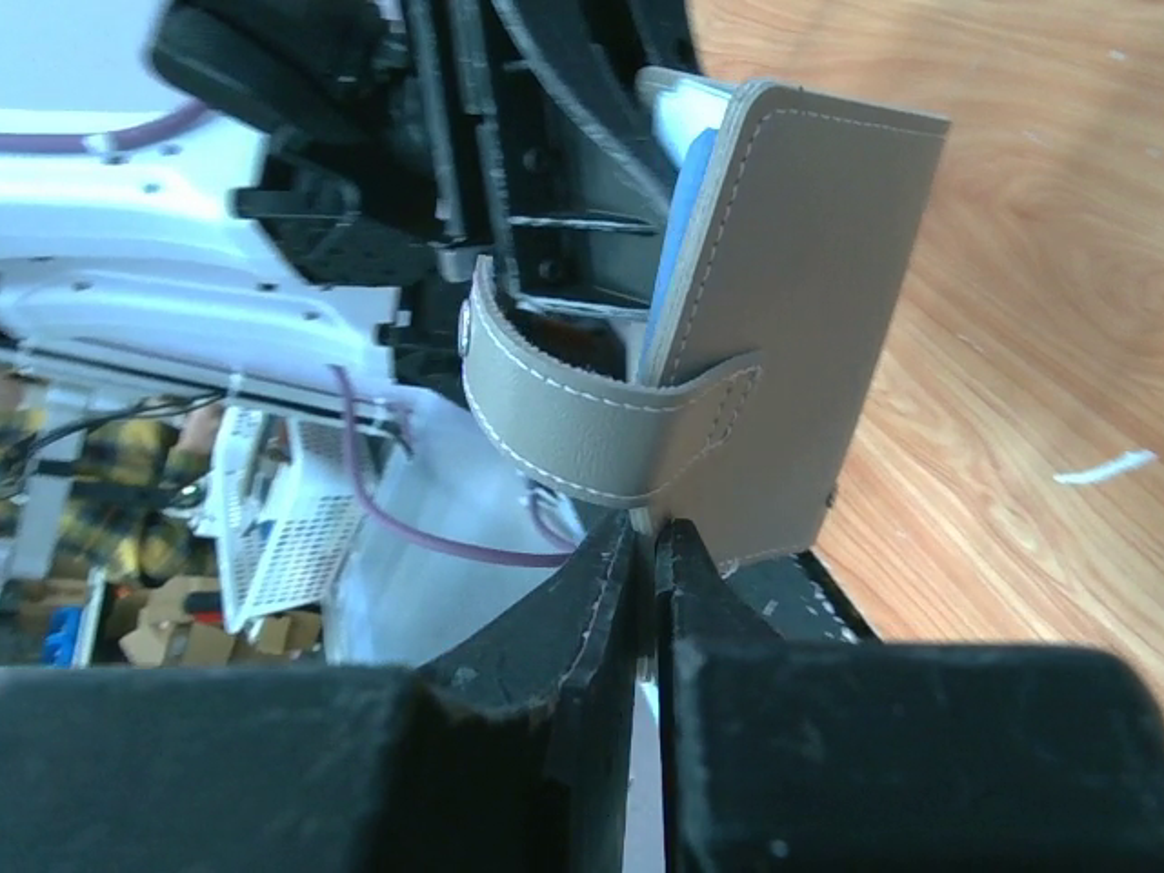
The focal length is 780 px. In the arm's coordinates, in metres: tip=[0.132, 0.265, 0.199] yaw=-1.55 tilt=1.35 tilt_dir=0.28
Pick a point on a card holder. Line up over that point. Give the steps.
Card holder: at (708, 444)
Where the gripper would land: (745, 544)
Error right in the image ≈ 0.018 m (measured parallel to the ground, though from here the point appears left of the landing spot)
Error up in the image ≈ 0.012 m
Image right, in the arm's axes = (cos(yaw), sin(yaw)) = (cos(-1.55), sin(-1.55)) = (0.021, -1.000)
Image up, in the arm's axes = (-sin(yaw), cos(yaw)) = (1.000, 0.021)
Move = error right × image right + error up × image up = 0.018 × (0.021, -1.000) + 0.012 × (1.000, 0.021) = (0.012, -0.018) m
Goal = tip + move = (0.132, 0.265) + (0.012, -0.018) = (0.144, 0.247) m
Length of the move = √(0.012² + (-0.018)²) = 0.022 m
Lined up to begin with (within 0.02 m)? 0.022 ≥ 0.02, so no
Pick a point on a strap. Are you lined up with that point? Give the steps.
Strap: at (606, 437)
Where the gripper would land: (745, 544)
Error right in the image ≈ 0.019 m (measured parallel to the ground, though from here the point appears left of the landing spot)
Error up in the image ≈ 0.007 m
Image right, in the arm's axes = (cos(yaw), sin(yaw)) = (cos(-1.55), sin(-1.55)) = (0.021, -1.000)
Image up, in the arm's axes = (-sin(yaw), cos(yaw)) = (1.000, 0.021)
Move = error right × image right + error up × image up = 0.019 × (0.021, -1.000) + 0.007 × (1.000, 0.021) = (0.007, -0.019) m
Goal = tip + move = (0.132, 0.265) + (0.007, -0.019) = (0.139, 0.246) m
Length of the move = √(0.007² + (-0.019)²) = 0.02025 m
Lined up (within 0.02 m)? 0.02025 ≥ 0.02, so no
